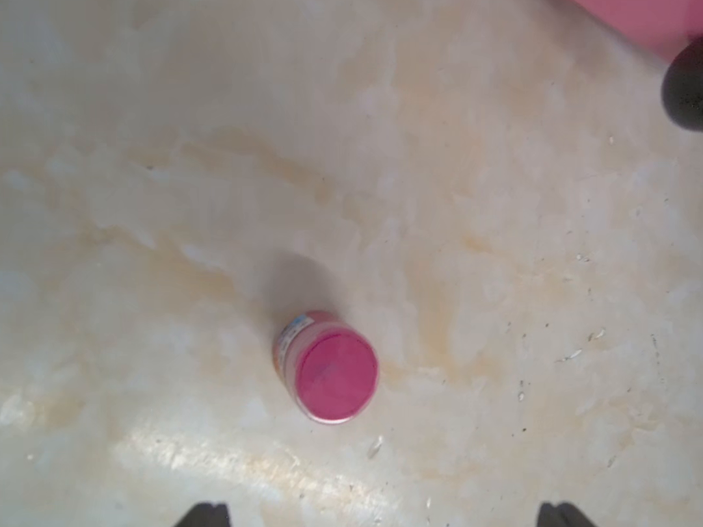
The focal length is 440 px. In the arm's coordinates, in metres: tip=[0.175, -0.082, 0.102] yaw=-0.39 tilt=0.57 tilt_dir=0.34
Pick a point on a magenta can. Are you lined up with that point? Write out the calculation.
Magenta can: pixel (324, 354)
Spot straight below the gripper: (294, 406)
Error right in the image ≈ 0.011 m
Error up in the image ≈ 0.015 m
Image right, in the arm's axes = (cos(yaw), sin(yaw)) = (cos(-0.39), sin(-0.39)) = (0.925, -0.380)
Image up, in the arm's axes = (-sin(yaw), cos(yaw)) = (0.380, 0.925)
Move = error right · image right + error up · image up = 0.011 · (0.925, -0.380) + 0.015 · (0.380, 0.925) = (0.016, 0.010) m
New position = tip + move = (0.175, -0.082) + (0.016, 0.010) = (0.191, -0.072) m
Length of the move = √(0.016² + 0.010²) = 0.019 m
Lined up (within 0.02 m)? 0.019 < 0.02, so yes
